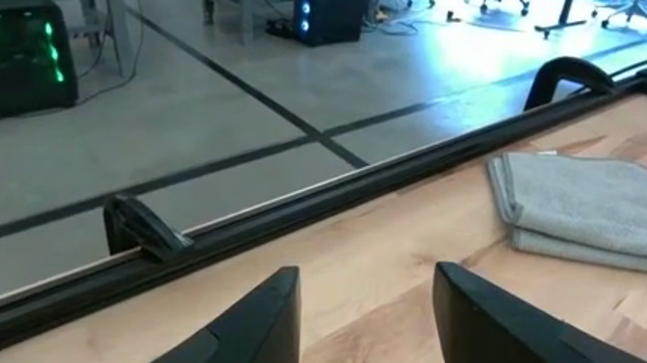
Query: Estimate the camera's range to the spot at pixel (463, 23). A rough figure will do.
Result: 413 centimetres
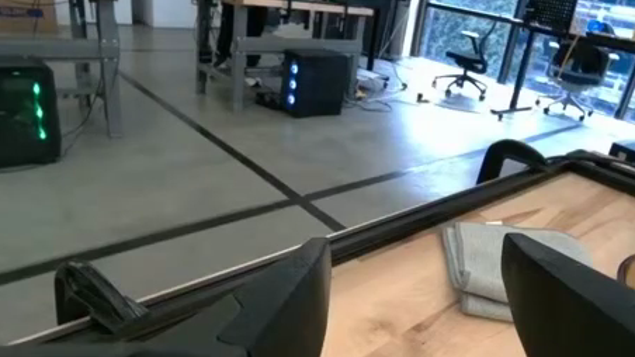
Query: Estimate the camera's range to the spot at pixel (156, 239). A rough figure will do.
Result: 186 centimetres
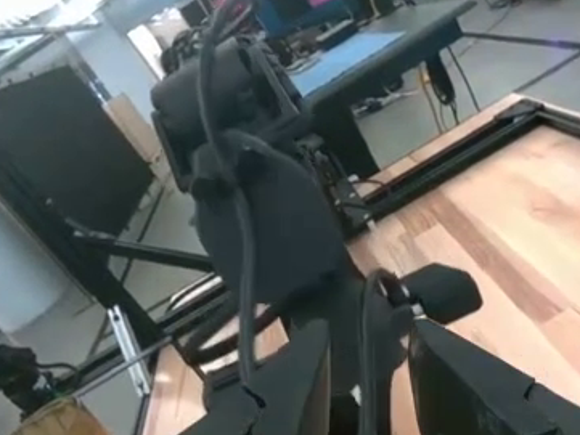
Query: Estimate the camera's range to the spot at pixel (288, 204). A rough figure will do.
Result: 23 centimetres
